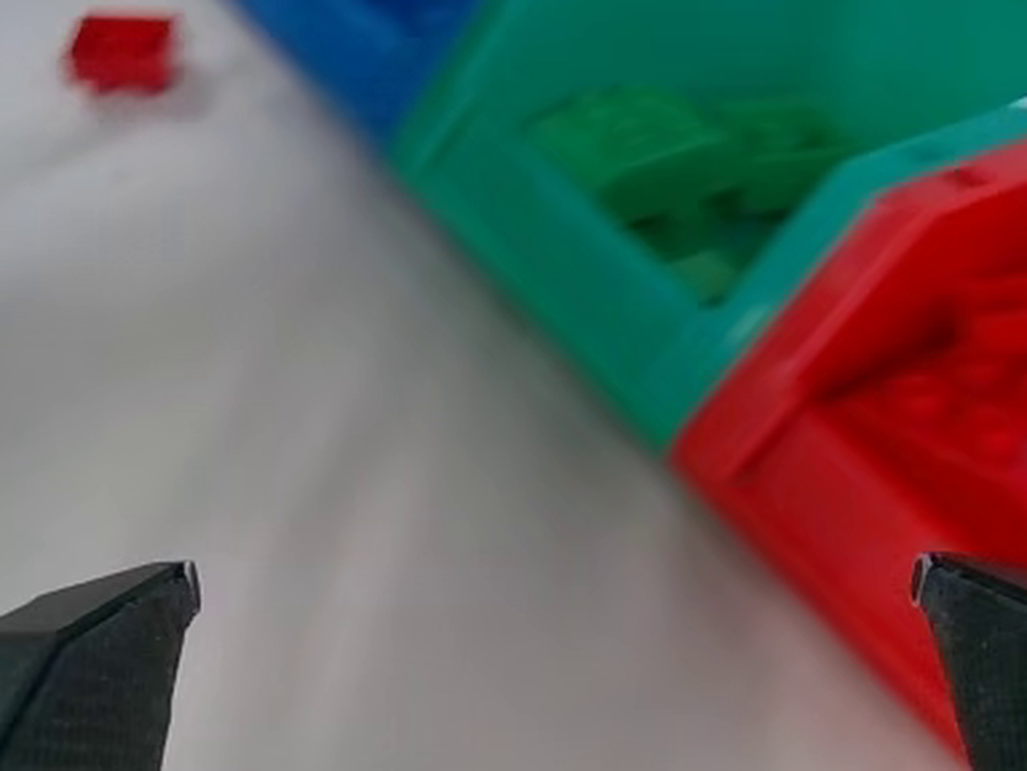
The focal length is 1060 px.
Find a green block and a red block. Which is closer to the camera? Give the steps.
Green block: pixel (643, 148), depth ≈ 27.3 cm
Red block: pixel (119, 52), depth ≈ 33.4 cm
Depths: 27.3 < 33.4
Closer to the camera: green block
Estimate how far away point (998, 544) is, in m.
0.200
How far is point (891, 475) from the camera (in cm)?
20.4
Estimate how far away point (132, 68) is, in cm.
33.3
